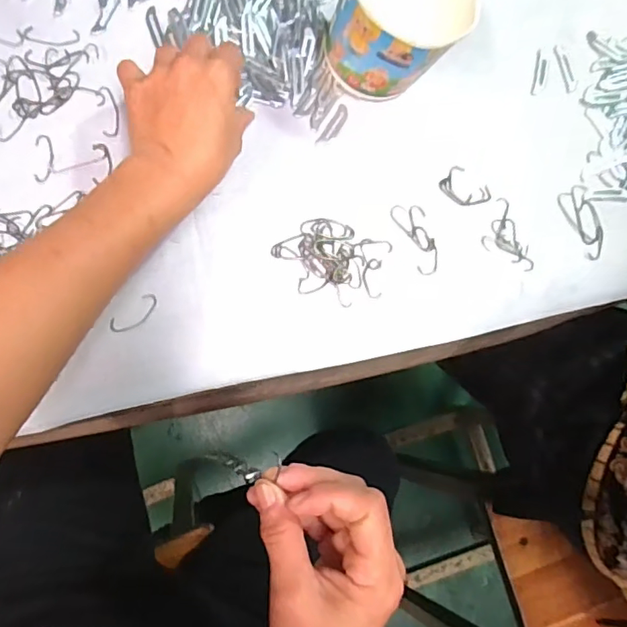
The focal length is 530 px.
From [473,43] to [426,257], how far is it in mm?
191

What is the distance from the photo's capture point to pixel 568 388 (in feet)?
1.812

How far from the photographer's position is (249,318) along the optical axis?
1.276ft

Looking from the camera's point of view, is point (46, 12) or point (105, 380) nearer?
point (105, 380)

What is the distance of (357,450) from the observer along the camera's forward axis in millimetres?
700

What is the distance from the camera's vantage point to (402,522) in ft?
4.020

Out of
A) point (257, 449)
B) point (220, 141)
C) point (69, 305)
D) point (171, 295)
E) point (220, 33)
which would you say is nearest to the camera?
point (69, 305)

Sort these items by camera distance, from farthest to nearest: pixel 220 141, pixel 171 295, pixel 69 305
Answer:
pixel 171 295 → pixel 220 141 → pixel 69 305

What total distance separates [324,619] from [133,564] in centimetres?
24.5

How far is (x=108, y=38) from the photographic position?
400 mm

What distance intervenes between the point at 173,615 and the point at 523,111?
1.626ft

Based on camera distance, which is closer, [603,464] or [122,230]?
[122,230]

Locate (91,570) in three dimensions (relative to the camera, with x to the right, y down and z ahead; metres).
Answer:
(-0.177, 0.205, 0.387)

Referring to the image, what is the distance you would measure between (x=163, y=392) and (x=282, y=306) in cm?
10.8

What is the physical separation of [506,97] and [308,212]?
199 mm

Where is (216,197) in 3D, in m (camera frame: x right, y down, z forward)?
(-0.075, -0.085, 0.397)

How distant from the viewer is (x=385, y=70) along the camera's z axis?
411 mm

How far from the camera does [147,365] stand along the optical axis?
0.362 metres

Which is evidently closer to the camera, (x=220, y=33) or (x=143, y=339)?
(x=143, y=339)

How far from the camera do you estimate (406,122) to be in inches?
17.70

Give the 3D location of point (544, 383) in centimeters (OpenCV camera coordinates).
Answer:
(23.1, 7.5, 58.3)

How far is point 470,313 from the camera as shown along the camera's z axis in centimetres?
42.9

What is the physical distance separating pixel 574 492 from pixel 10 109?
57.9 centimetres
